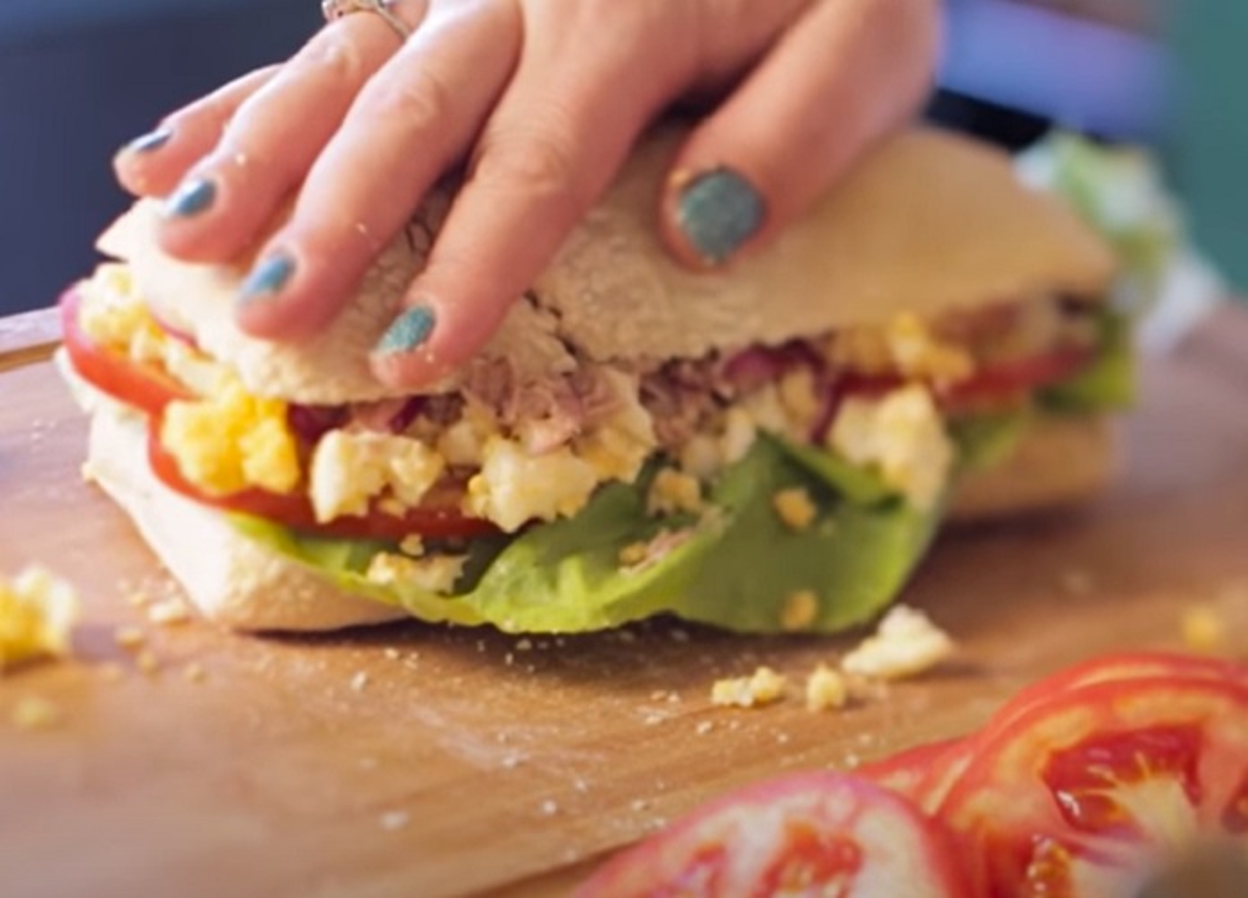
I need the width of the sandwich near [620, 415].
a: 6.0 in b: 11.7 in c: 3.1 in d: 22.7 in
c: 3.1 in
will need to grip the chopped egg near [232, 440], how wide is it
0.6 in
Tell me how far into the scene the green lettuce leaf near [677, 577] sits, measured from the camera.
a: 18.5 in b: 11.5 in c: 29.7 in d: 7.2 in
a: 18.5 in
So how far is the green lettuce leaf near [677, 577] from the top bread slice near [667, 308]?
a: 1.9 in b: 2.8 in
a: 1.9 in
